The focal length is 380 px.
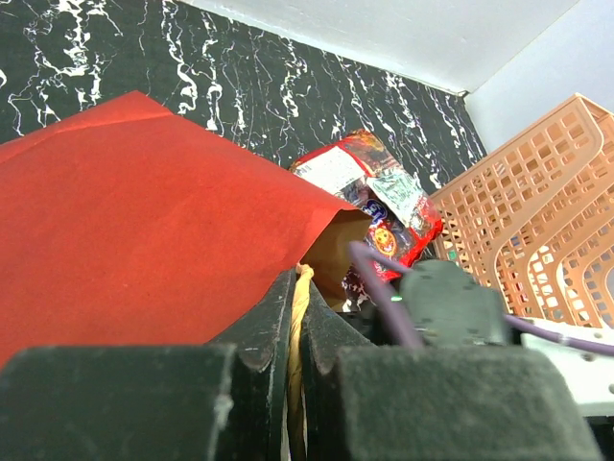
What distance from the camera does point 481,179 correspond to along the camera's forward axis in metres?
0.57

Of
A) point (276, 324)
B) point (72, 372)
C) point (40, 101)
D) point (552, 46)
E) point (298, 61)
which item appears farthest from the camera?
point (552, 46)

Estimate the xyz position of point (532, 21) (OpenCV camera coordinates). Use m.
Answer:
(0.516, -0.468, 0.823)

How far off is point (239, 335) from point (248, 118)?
1.681 ft

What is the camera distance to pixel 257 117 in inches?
22.25

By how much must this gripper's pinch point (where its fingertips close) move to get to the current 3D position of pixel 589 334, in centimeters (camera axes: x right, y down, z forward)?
(19.8, 5.0, 10.3)

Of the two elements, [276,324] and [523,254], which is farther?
[523,254]

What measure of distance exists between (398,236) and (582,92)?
24.01 inches

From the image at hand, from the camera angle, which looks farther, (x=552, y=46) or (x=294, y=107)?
(x=552, y=46)

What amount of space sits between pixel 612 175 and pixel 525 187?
10.6 cm

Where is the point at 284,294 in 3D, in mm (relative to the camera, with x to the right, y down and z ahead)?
(-5, 19, 118)

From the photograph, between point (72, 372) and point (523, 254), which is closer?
point (72, 372)

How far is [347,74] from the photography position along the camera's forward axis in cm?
74.6

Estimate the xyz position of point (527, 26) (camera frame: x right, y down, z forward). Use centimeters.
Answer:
(50.8, -46.2, 83.1)

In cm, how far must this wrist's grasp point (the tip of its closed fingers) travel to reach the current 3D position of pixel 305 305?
4.1

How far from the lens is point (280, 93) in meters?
0.62

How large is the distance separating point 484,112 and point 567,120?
539 millimetres

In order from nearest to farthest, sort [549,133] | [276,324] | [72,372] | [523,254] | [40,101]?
1. [72,372]
2. [276,324]
3. [40,101]
4. [549,133]
5. [523,254]

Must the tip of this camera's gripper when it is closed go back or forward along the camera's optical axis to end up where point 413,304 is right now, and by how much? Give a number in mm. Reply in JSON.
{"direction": "forward", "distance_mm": 47}

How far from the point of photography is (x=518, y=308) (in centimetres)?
56.0

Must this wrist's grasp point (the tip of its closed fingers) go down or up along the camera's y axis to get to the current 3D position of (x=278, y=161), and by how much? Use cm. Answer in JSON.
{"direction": "up", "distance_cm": 12.2}

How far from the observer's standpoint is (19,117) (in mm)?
393

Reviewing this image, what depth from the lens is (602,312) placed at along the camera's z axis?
2.214ft

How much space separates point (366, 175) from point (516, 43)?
0.65m

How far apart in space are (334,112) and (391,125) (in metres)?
0.14

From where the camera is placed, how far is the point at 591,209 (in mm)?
572

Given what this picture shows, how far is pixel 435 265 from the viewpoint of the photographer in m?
0.22
